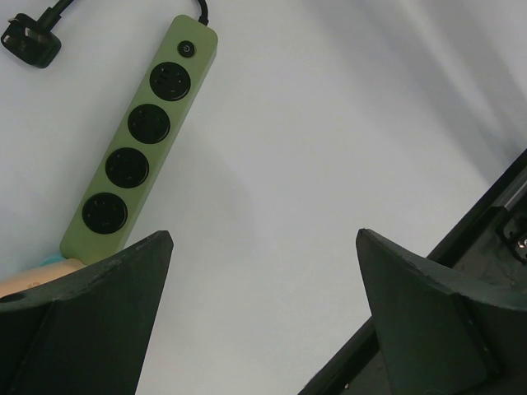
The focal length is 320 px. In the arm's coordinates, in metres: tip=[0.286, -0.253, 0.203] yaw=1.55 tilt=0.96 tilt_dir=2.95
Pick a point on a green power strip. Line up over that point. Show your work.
Green power strip: at (109, 210)
Where the gripper would land: (221, 227)
Error right in the picture ~ -0.103 m
Error up in the picture ~ 0.018 m
Picture right, in the arm's axes = (cos(yaw), sin(yaw)) = (cos(1.55), sin(1.55)) = (0.021, 1.000)
Picture up, in the arm's axes = (-sin(yaw), cos(yaw)) = (-1.000, 0.021)
Move = error right * picture right + error up * picture up = -0.103 * (0.021, 1.000) + 0.018 * (-1.000, 0.021) = (-0.020, -0.103) m
Goal = tip + move = (0.286, -0.253) + (-0.020, -0.103) = (0.266, -0.356) m
Distance to move = sqrt((-0.020)**2 + (-0.103)**2) = 0.105 m
Lined up already (within 0.02 m)? 0.105 >= 0.02, so no
